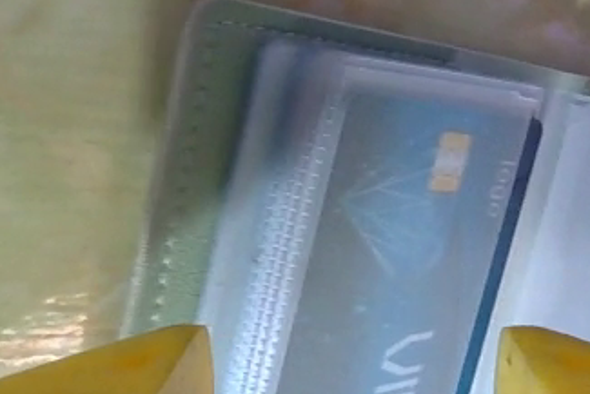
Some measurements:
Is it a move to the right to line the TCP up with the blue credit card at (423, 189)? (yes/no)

yes

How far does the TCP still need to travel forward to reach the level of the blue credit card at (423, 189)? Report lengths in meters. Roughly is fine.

0.03 m ahead.

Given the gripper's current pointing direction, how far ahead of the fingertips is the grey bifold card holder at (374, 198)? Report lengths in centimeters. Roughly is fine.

About 3 cm.

